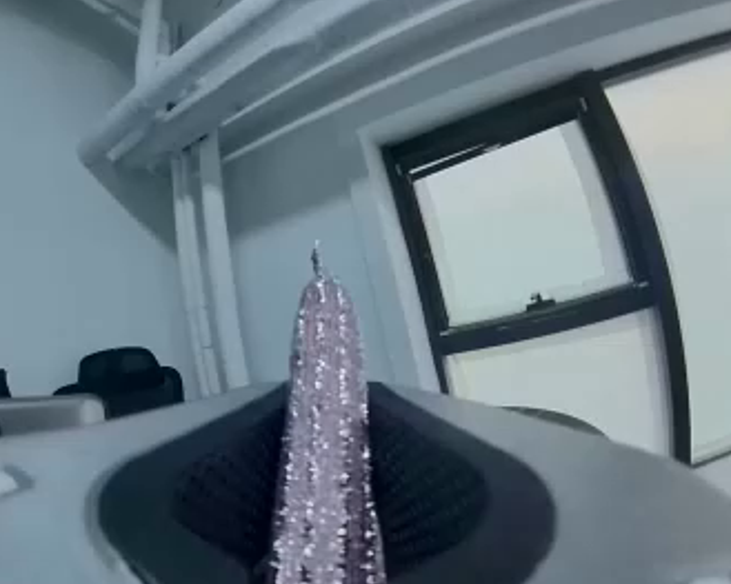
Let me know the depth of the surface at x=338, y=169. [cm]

121.3 centimetres

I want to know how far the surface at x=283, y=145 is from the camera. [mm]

1302 millimetres

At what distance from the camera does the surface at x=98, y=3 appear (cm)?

87.9 centimetres

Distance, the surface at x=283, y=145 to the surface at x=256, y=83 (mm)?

354 millimetres

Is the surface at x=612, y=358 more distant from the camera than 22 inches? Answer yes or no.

yes

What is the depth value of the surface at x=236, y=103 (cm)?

102.7 centimetres

